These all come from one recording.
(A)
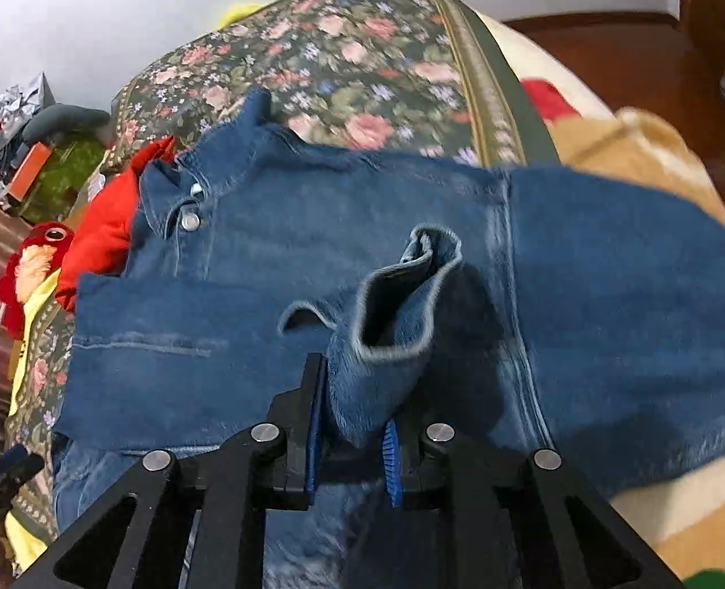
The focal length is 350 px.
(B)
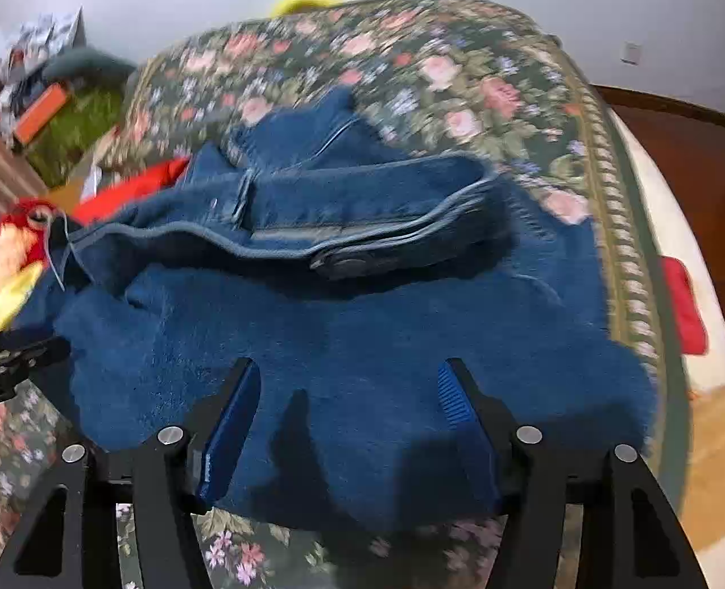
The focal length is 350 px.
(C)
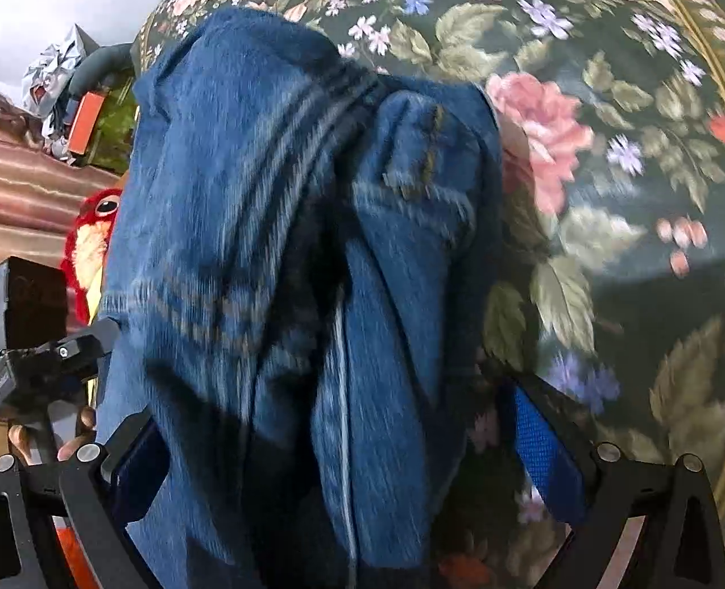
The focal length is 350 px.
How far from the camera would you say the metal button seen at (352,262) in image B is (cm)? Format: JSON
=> {"estimate_cm": 16.4}
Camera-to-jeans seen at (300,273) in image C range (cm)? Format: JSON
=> {"estimate_cm": 7.1}
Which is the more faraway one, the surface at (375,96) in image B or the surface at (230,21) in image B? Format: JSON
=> {"estimate": "surface at (230,21) in image B"}
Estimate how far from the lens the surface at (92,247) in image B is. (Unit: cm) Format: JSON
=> {"estimate_cm": 19.3}
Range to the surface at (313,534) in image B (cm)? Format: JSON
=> {"estimate_cm": 15.5}
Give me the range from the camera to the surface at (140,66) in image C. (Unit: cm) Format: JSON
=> {"estimate_cm": 40.4}
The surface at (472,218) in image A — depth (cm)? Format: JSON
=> {"estimate_cm": 21.0}
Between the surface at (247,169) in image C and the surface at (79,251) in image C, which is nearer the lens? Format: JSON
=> {"estimate": "surface at (247,169) in image C"}
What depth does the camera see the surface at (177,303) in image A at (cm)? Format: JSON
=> {"estimate_cm": 25.4}
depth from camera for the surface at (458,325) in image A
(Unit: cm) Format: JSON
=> {"estimate_cm": 17.3}
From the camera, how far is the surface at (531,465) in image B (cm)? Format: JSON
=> {"estimate_cm": 6.3}
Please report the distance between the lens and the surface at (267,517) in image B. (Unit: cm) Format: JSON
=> {"estimate_cm": 14.4}
